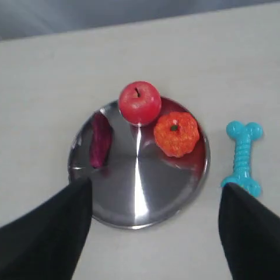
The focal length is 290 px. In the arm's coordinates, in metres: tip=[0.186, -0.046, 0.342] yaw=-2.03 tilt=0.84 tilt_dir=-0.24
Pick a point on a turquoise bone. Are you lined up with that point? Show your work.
Turquoise bone: at (242, 157)
Spot straight below the gripper: (201, 256)
Gap right in the image ≈ 0.079 m
Gap up in the image ≈ 0.149 m
Image right, in the arm's axes = (cos(yaw), sin(yaw)) = (cos(-2.03), sin(-2.03)) = (-0.443, -0.896)
Image up, in the arm's axes = (-sin(yaw), cos(yaw)) = (0.896, -0.443)
Move = gap right × image right + gap up × image up = 0.079 × (-0.443, -0.896) + 0.149 × (0.896, -0.443) = (0.099, -0.137) m
Goal = tip + move = (0.186, -0.046) + (0.099, -0.137) = (0.285, -0.183) m
Length of the move = √(0.099² + (-0.137)²) = 0.169 m
Lined up (within 0.02 m)? 0.169 ≥ 0.02, so no
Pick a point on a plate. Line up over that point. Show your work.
Plate: at (140, 198)
Spot straight below the gripper: (201, 256)
Gap right in the image ≈ -0.098 m
Gap up in the image ≈ 0.089 m
Image right, in the arm's axes = (cos(yaw), sin(yaw)) = (cos(-2.03), sin(-2.03)) = (-0.443, -0.896)
Image up, in the arm's axes = (-sin(yaw), cos(yaw)) = (0.896, -0.443)
Move = gap right × image right + gap up × image up = -0.098 × (-0.443, -0.896) + 0.089 × (0.896, -0.443) = (0.123, 0.048) m
Goal = tip + move = (0.186, -0.046) + (0.123, 0.048) = (0.309, 0.002) m
Length of the move = √(0.123² + 0.048²) = 0.132 m
Lined up already (within 0.02 m)? 0.132 ≥ 0.02, so no
